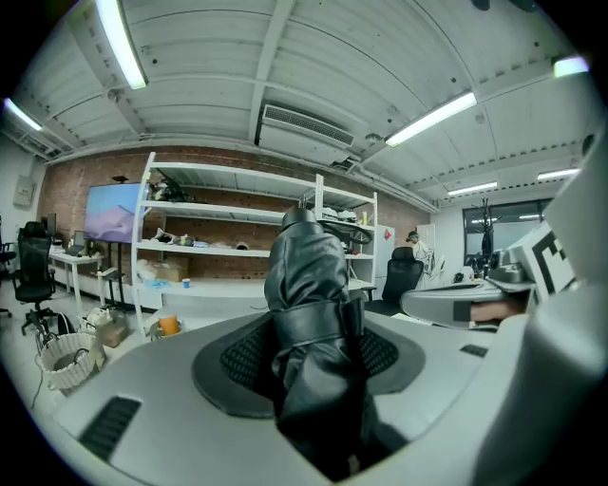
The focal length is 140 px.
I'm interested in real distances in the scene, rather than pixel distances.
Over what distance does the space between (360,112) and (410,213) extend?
3.235 meters

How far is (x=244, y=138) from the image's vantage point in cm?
192.8

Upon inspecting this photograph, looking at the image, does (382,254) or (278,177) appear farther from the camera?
(382,254)

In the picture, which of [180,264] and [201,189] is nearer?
[180,264]

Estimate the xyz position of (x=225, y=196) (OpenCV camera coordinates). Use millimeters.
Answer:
(-1097, -608, 1763)

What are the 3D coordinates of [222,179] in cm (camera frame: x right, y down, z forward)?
(-97.5, -72.3, 146.9)

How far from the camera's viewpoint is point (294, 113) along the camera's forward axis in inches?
52.29

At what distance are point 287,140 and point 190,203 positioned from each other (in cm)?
142.8

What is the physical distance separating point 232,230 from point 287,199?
0.908 metres

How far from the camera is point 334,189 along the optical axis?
1.722 metres

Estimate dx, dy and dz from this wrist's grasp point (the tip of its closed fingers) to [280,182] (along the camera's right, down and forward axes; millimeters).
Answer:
(-303, -736, 1473)

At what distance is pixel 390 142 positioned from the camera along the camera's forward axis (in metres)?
1.439

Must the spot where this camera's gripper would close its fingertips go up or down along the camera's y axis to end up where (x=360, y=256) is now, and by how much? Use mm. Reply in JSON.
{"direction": "down", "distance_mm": 150}

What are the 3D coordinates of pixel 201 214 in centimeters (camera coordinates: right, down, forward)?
(-121.0, -31.9, 144.0)

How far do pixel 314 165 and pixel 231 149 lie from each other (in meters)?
1.322

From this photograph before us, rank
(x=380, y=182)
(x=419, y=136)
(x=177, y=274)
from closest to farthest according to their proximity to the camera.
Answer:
(x=177, y=274), (x=419, y=136), (x=380, y=182)

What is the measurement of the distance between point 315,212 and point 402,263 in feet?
3.993

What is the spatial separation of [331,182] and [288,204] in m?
0.929

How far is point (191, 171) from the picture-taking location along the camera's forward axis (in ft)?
3.865

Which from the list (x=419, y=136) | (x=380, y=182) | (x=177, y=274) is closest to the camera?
(x=177, y=274)

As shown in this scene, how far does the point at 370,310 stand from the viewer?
53.29 inches

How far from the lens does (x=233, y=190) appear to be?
1767 millimetres

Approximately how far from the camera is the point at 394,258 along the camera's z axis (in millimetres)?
1666

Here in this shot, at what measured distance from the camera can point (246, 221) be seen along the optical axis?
1849 millimetres

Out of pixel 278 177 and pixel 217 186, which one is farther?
pixel 217 186

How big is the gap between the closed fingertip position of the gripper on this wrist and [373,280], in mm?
2109

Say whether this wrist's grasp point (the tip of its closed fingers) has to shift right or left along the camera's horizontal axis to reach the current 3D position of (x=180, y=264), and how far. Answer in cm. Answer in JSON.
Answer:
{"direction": "left", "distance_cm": 144.8}
